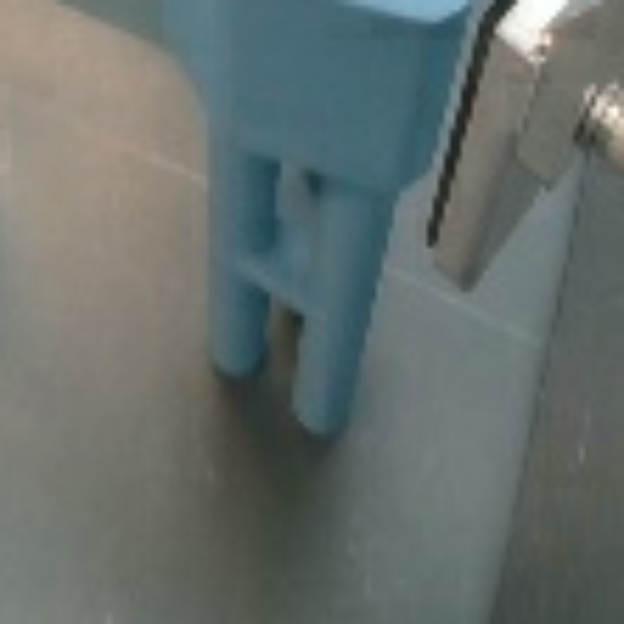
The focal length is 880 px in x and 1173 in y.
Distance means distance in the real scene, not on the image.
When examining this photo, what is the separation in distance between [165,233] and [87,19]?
85mm

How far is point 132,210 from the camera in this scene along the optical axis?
311 millimetres

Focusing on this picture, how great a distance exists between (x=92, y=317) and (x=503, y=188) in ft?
0.632

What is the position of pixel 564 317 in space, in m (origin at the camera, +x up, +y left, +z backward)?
(-0.001, -0.082, -0.300)

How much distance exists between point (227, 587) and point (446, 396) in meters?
0.086

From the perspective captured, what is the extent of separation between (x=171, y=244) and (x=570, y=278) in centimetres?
13.7

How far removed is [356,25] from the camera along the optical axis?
6.23 inches

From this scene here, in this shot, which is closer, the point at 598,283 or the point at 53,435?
the point at 53,435

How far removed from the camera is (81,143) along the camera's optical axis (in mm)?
320

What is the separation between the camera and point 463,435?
29.3 cm

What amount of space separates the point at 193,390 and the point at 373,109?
136 millimetres

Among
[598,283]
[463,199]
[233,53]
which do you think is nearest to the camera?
[463,199]

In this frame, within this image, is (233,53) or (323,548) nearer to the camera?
(233,53)

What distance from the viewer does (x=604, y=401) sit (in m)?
0.273

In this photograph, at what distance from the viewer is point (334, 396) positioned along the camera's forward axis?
26.9 centimetres

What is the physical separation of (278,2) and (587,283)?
17.5cm

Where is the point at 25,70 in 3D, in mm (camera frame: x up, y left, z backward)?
(71, 112, -330)

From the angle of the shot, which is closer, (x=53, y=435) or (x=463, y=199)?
(x=463, y=199)

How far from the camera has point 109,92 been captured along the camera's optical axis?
0.330m

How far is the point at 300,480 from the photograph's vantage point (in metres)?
0.281

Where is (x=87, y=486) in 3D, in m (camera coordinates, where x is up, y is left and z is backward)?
(-0.040, 0.070, -0.273)

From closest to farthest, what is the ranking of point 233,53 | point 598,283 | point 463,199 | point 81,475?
point 463,199 < point 233,53 < point 81,475 < point 598,283

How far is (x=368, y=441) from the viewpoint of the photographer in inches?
11.38
